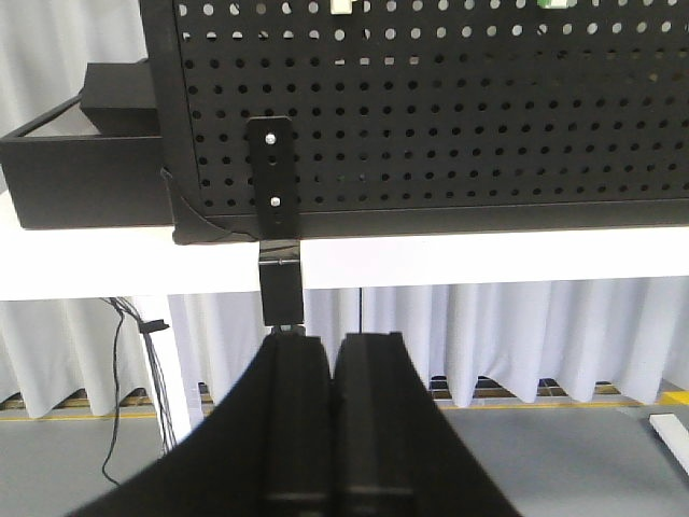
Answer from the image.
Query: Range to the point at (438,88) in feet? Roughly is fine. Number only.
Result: 1
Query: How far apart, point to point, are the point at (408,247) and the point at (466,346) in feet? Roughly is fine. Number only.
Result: 3
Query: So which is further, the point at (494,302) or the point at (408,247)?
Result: point at (494,302)
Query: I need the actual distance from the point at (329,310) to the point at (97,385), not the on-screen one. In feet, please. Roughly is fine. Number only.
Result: 2
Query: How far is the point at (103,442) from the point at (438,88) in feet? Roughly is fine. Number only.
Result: 4
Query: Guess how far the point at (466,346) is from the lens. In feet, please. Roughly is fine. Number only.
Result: 4
